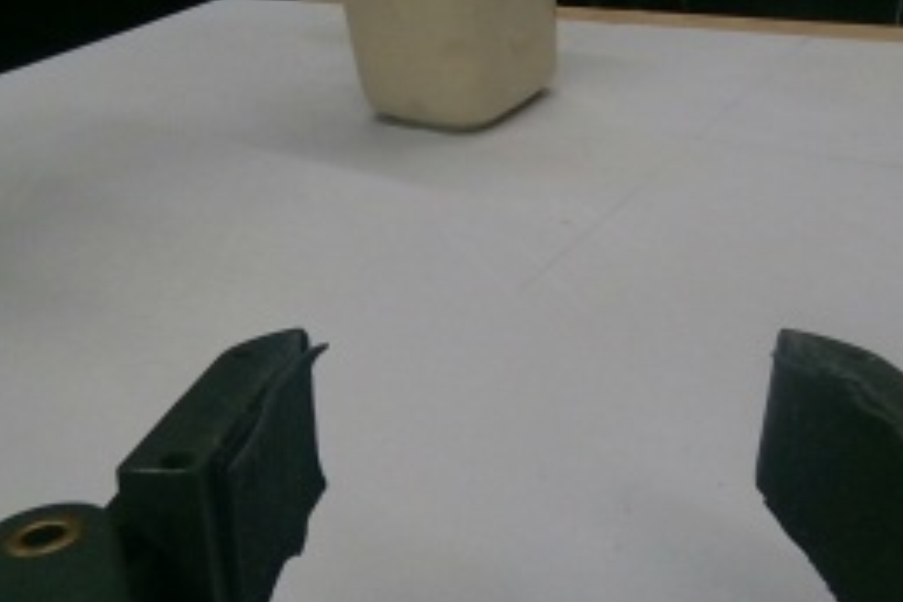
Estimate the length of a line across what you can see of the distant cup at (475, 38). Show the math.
Actual size ≈ 9.5 cm
Edge pixels: (351, 38), (554, 38)
Size in pixels = 554 - 351 = 203 px
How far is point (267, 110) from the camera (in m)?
0.413
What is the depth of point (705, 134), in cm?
32.0
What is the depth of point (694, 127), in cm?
32.6
